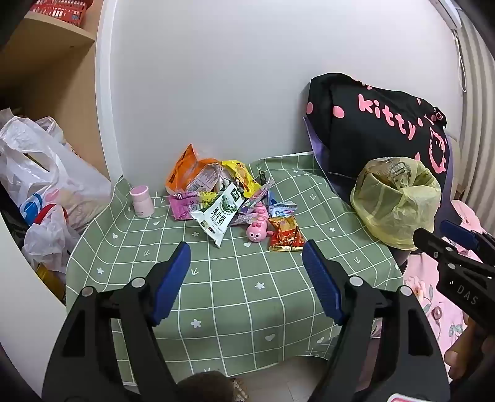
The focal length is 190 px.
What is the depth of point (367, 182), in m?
0.356
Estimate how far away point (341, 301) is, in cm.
6.0
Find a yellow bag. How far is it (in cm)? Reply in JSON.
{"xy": [396, 198], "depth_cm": 28.7}
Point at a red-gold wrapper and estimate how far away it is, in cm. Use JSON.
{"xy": [286, 237], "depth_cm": 34.5}
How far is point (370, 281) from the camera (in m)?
0.265
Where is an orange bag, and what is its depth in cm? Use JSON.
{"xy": [189, 172], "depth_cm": 47.9}
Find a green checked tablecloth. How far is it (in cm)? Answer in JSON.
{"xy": [235, 288], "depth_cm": 26.6}
